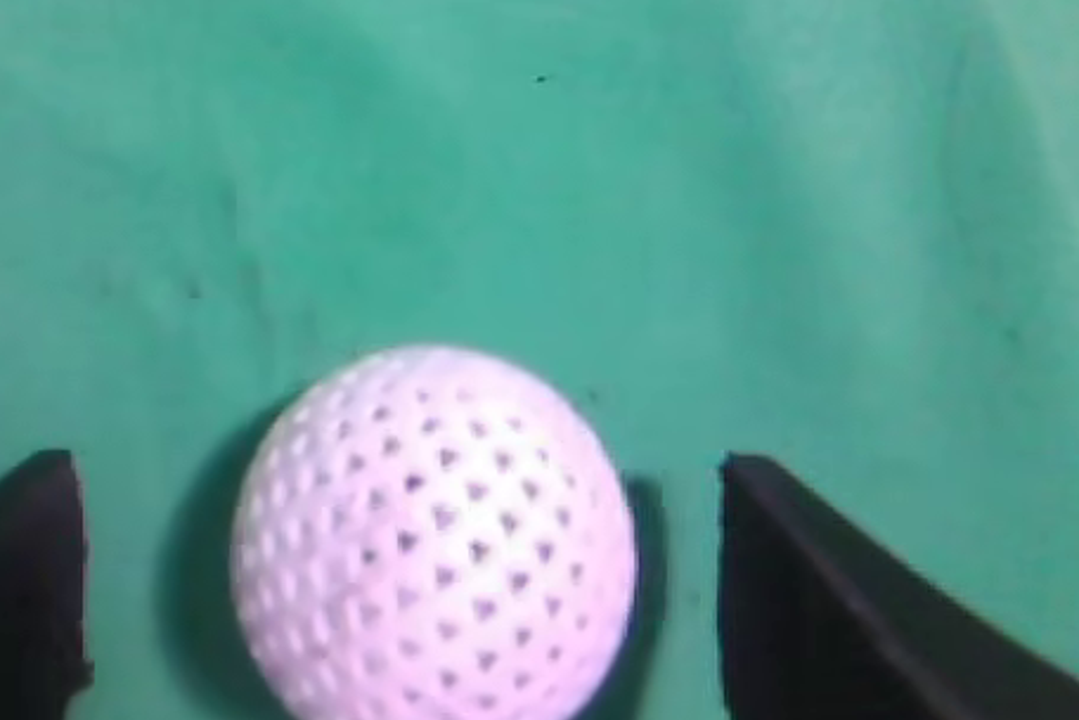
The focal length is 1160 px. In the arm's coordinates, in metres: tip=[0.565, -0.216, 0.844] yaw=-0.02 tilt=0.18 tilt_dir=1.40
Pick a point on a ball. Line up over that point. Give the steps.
Ball: at (436, 557)
Going straight down, the gripper lands at: (391, 442)
Offset right in the picture ≈ 0.003 m
Offset up in the picture ≈ -0.003 m
Picture right, in the arm's axes = (cos(yaw), sin(yaw)) = (cos(-0.02), sin(-0.02)) = (1.000, -0.020)
Picture up, in the arm's axes = (-sin(yaw), cos(yaw)) = (0.020, 1.000)
Move = offset right · picture right + offset up · picture up = 0.003 · (1.000, -0.020) + (-0.003) · (0.020, 1.000) = (0.003, -0.003) m
Target = tip + move = (0.565, -0.216) + (0.003, -0.003) = (0.568, -0.219) m
Length of the move = √(0.003² + (-0.003)²) = 0.004 m
Lined up before the move (within 0.02 m)? 0.004 < 0.02, so yes
